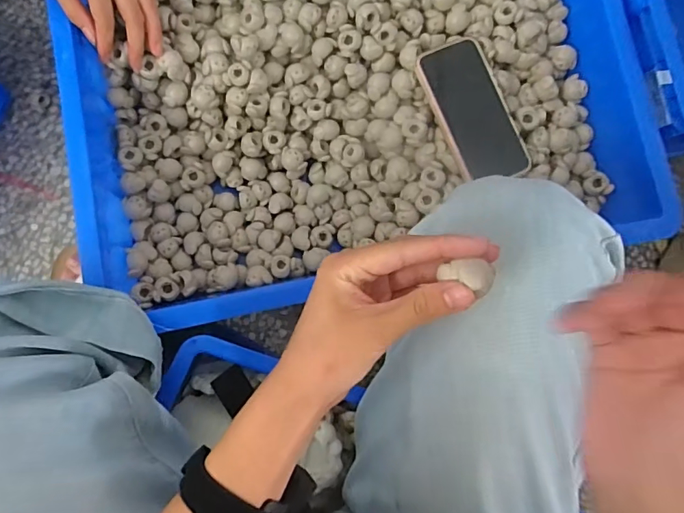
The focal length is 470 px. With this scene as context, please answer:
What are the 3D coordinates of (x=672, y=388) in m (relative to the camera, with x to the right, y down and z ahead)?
(0.143, 0.056, 0.237)

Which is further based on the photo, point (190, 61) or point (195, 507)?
point (190, 61)

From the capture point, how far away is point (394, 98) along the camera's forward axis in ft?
1.767

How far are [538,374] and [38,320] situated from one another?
38.3 cm

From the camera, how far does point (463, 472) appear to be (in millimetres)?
361

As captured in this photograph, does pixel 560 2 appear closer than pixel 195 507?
No

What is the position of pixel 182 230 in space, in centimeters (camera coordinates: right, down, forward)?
(-18.9, -3.2, 53.5)

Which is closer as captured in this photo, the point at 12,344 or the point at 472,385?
the point at 12,344

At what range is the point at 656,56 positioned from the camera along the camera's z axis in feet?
1.802

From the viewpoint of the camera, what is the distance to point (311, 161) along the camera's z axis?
0.551 metres

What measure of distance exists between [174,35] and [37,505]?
45.9cm

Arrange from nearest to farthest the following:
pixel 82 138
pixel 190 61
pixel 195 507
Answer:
pixel 195 507
pixel 82 138
pixel 190 61

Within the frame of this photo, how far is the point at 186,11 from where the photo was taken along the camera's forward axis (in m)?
0.494

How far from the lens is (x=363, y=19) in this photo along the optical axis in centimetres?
51.2

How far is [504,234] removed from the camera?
338 millimetres

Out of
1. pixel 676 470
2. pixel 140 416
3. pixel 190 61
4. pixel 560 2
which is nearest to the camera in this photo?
pixel 676 470

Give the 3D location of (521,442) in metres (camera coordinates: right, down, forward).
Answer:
(0.117, 0.123, 0.350)

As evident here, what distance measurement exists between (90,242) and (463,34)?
1.491 ft

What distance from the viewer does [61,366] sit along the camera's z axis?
306 mm

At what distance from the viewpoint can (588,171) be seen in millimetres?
574

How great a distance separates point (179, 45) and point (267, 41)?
9.8 cm

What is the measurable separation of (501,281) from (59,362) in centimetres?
30.6

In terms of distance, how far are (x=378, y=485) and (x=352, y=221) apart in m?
0.271
